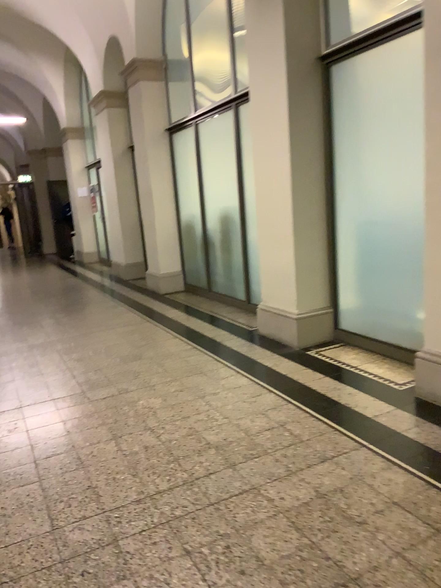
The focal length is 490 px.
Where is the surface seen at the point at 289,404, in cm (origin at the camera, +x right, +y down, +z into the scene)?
(41, 68, 285)

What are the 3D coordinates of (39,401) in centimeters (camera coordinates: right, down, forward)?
(-116, 74, 315)

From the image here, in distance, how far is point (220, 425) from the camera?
265 cm

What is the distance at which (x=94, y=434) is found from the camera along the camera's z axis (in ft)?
8.68

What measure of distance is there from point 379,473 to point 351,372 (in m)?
1.20

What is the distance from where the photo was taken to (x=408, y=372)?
3.15 m

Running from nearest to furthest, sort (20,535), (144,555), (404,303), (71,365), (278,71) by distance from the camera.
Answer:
(144,555) < (20,535) < (404,303) < (278,71) < (71,365)

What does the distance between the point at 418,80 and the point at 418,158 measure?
0.47m

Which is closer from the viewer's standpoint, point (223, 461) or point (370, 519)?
point (370, 519)

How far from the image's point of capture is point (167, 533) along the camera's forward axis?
5.97 feet

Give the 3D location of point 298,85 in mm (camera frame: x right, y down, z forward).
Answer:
(594, -1520, 3658)

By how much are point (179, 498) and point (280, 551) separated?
0.51 metres

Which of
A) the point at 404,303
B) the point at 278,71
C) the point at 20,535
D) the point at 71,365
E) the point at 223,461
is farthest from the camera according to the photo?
the point at 71,365

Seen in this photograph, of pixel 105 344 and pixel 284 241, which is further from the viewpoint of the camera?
pixel 105 344

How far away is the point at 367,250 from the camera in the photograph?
11.7ft

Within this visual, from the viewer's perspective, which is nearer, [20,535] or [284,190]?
[20,535]

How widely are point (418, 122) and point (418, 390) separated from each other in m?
1.61

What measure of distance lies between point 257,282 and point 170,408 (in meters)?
2.00

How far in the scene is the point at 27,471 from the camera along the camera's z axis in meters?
2.33

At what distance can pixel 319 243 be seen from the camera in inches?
155

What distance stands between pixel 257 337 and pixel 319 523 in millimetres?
2484

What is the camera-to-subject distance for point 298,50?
11.8 ft

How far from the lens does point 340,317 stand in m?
4.10
